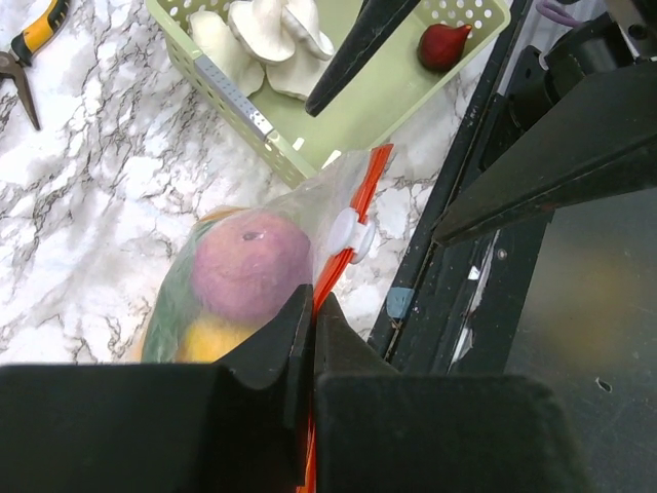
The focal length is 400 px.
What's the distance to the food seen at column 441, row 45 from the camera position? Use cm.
43 cm
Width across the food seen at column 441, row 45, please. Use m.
0.05 m
